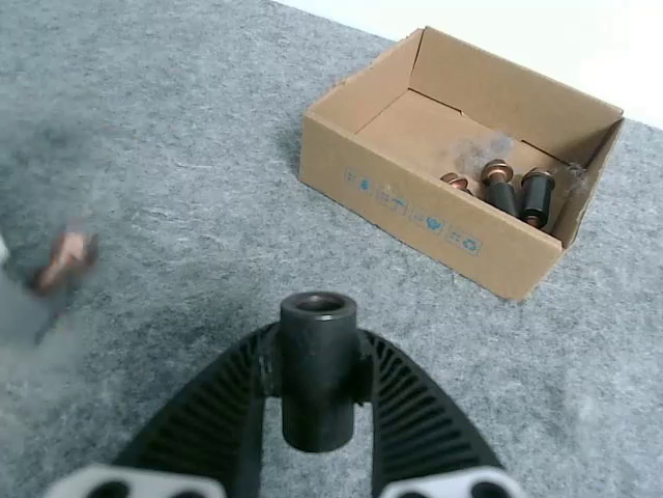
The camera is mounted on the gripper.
camera range to the point at 646,212: 327 millimetres
measured depth of the point at 199,108: 327 millimetres
the point at 96,49 distance from viewpoint: 355 millimetres
real distance the point at 199,108 to the point at 409,371: 278 millimetres
lens-to-point at 409,371 distance: 108 millimetres
more distant of the point at 68,46 / the point at 464,274: the point at 68,46
